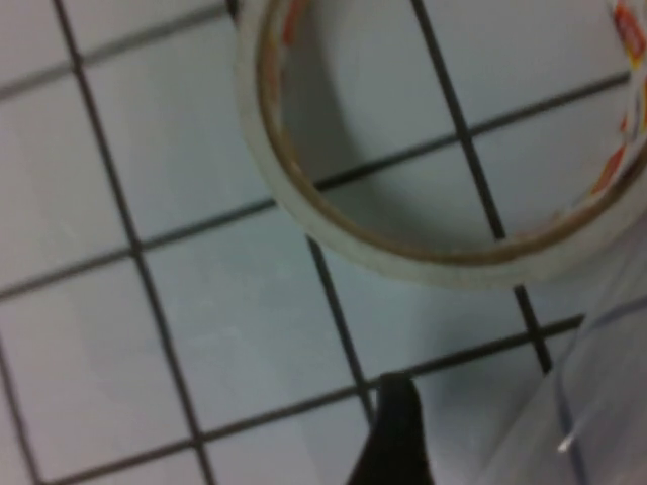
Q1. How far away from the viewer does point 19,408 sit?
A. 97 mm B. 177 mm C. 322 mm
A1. B

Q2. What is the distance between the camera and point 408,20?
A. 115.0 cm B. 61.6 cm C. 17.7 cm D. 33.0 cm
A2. C

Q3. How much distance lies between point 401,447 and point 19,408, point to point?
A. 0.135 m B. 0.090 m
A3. A

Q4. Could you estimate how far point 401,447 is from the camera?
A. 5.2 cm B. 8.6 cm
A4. B

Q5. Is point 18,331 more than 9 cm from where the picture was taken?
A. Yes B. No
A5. A

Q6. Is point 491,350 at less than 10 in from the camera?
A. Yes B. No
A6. A

